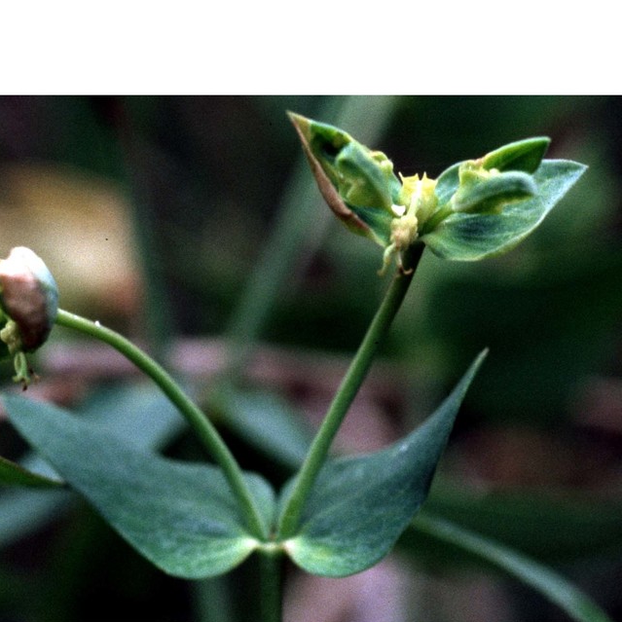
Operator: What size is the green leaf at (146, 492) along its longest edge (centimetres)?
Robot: Approx. 1.6 cm.
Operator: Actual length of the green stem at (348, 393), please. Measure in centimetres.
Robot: Approx. 1.7 cm.
